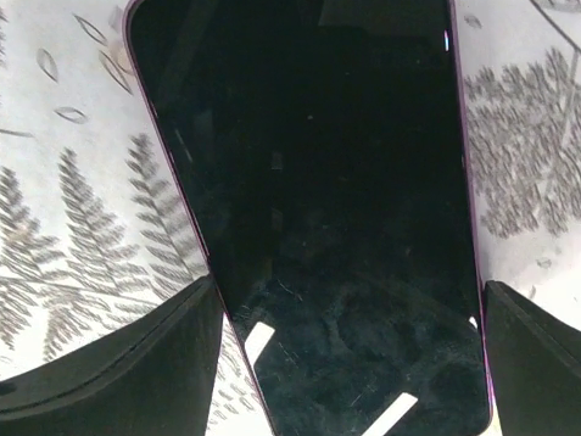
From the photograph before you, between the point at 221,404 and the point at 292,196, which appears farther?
the point at 221,404

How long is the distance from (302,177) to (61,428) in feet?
0.241

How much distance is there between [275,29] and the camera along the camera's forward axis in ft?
0.364

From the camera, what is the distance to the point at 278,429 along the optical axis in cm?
16.8

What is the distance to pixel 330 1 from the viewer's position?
0.107 m

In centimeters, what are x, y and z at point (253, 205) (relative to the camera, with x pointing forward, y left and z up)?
(13.1, 0.8, 0.3)

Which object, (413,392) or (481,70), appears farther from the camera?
(413,392)

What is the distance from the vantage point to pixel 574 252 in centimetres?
13.9

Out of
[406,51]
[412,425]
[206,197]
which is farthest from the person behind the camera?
[412,425]

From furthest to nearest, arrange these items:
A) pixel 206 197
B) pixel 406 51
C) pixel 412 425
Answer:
pixel 412 425 > pixel 206 197 > pixel 406 51

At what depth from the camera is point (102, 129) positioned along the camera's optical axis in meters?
0.138

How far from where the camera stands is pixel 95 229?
15.2 cm

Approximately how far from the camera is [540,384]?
95 millimetres

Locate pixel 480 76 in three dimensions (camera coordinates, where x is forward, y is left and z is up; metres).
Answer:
(0.120, -0.045, 0.034)

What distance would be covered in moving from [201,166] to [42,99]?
0.043 m

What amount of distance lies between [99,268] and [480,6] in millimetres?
123

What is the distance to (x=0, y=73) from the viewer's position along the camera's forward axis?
13.4cm

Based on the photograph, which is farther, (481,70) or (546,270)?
(546,270)

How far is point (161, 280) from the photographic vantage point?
0.157 m

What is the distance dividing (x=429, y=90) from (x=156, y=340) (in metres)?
0.076

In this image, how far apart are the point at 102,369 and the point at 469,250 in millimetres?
87

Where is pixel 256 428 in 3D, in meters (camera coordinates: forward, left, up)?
(0.182, 0.011, -0.072)

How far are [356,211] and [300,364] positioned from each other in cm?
5.3
